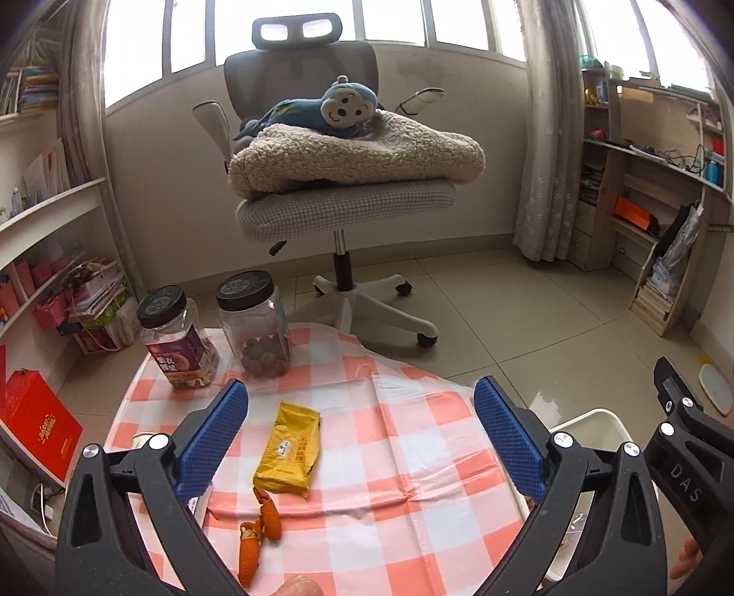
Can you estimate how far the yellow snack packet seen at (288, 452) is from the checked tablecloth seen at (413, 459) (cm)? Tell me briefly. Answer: Roughly 16.3 cm in a straight line.
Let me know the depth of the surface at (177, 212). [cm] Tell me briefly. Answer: Around 106.9 cm.
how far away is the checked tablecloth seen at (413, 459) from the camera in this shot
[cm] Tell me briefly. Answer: About 31.6 cm.
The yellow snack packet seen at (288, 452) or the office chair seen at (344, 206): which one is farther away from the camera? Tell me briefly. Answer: The more distant is the office chair.
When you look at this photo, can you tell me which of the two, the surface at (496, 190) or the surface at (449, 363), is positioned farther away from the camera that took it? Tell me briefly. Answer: The surface at (496, 190).
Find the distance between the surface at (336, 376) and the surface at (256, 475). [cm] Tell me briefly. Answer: I'd say 20.6 cm.
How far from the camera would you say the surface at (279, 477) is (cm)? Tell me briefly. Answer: I'd say 29.2 cm.
